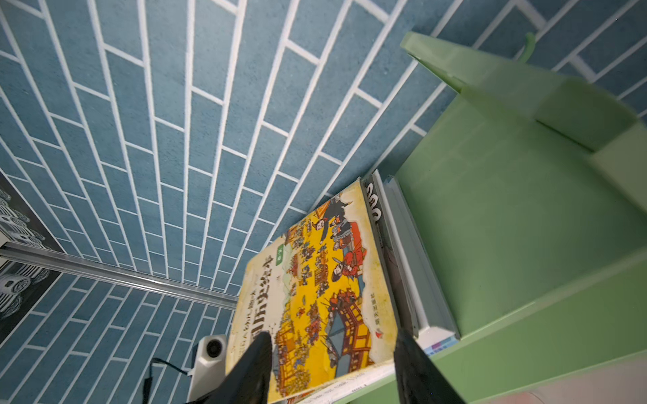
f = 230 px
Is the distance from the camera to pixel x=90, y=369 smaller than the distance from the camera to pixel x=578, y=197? No.
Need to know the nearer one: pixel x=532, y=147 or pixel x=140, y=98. pixel x=532, y=147
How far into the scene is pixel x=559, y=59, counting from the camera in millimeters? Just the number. 223
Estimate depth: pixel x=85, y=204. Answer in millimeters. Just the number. 433
